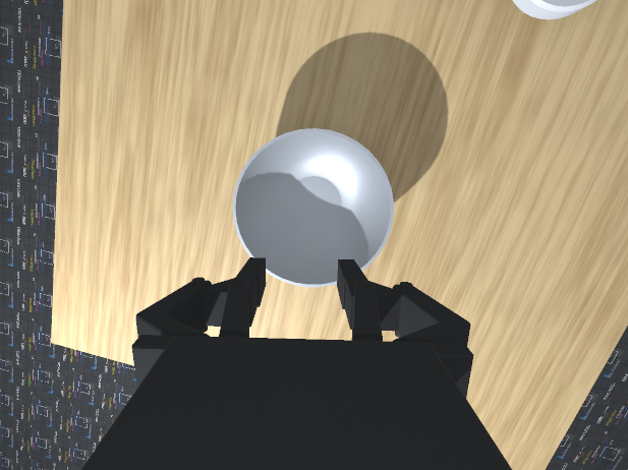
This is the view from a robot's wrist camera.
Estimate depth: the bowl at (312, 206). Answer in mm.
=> 356 mm
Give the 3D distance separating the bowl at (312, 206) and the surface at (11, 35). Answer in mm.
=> 1359 mm
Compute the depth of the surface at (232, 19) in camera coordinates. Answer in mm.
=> 316 mm
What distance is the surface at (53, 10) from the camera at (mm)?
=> 985 mm
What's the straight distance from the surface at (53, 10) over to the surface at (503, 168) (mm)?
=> 1387 mm
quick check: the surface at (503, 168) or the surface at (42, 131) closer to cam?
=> the surface at (503, 168)
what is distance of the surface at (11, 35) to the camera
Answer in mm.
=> 1007 mm
